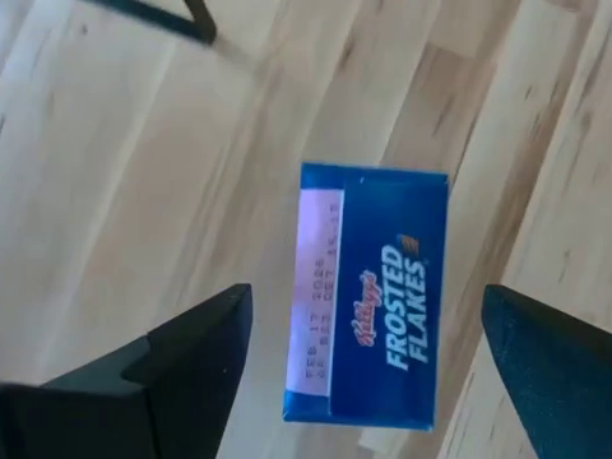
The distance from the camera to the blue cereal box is 10.7 cm.
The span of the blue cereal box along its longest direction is 6.8 cm.
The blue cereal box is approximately 3.8 cm in width.
